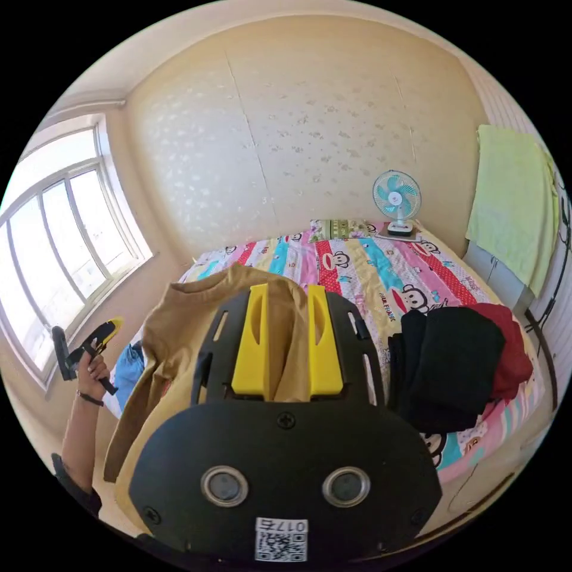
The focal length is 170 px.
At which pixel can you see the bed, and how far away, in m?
(369, 267), 0.931 m

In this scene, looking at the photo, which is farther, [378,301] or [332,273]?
[332,273]

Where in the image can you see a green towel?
(516,202)

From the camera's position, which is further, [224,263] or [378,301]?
[224,263]

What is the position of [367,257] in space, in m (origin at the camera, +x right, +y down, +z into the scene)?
(0.544, -0.228, 1.023)

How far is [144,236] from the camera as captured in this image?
147.1cm

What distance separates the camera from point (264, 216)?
5.055 ft

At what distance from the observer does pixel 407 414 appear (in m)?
0.29

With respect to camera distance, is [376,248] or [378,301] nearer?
[378,301]

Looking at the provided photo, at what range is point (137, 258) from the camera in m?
1.50

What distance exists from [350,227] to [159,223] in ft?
7.16

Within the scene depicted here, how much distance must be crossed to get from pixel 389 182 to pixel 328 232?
2.161 feet

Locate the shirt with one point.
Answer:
(172, 333)

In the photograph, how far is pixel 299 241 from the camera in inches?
57.33

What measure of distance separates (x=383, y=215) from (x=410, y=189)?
18.71 inches

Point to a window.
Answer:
(53, 238)

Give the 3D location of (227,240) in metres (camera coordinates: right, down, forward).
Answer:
(-0.651, -0.573, 1.747)

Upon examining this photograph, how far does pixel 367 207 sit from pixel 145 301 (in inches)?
97.01

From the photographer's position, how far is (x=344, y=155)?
42.64 inches

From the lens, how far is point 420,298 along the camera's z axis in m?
0.64

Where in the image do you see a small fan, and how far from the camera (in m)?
(395, 200), 1.004 m

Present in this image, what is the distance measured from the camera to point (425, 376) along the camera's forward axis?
300 mm
